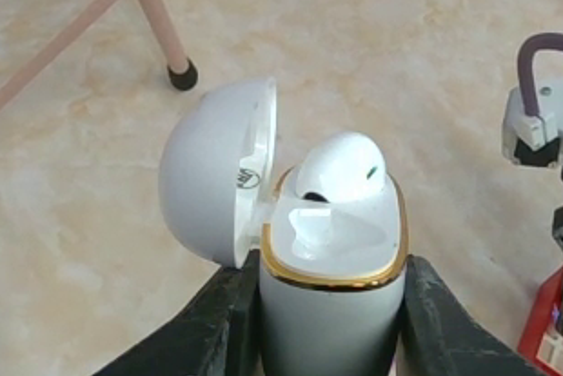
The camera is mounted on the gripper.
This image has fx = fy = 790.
What's the grasp width for the white earbud near (x=344, y=175)? Answer: From the image, the width of the white earbud near (x=344, y=175) is estimated at 0.5 inches.
The charging case — depth? Answer: The depth of the charging case is 4.4 inches.
Give me the depth of the white earbud near (x=344, y=175). Answer: In this image, the depth of the white earbud near (x=344, y=175) is roughly 4.6 inches.
